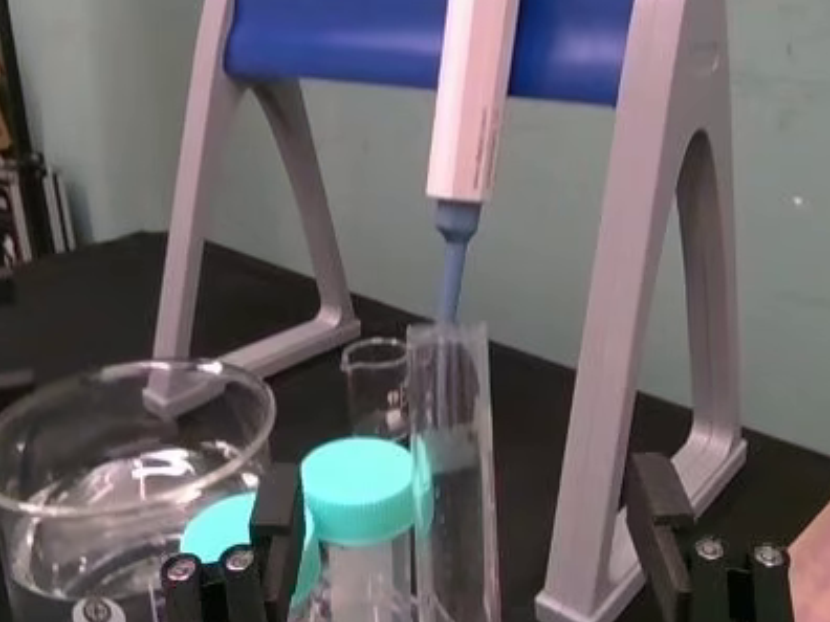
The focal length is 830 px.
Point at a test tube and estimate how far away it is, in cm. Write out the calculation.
Pixel: (445, 354)
Edge pixels: (415, 490), (492, 486)
Size in pixels = sqrt((492 - 415)**2 + (490 - 486)**2) = 77 px
Actual size ~ 1.7 cm
Distance from the camera = focal length * actual size / size in pixels = 830 * 1.7 / 77 = 18.3 cm
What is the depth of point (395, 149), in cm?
100.7
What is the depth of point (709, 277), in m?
0.38
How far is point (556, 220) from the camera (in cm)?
86.3
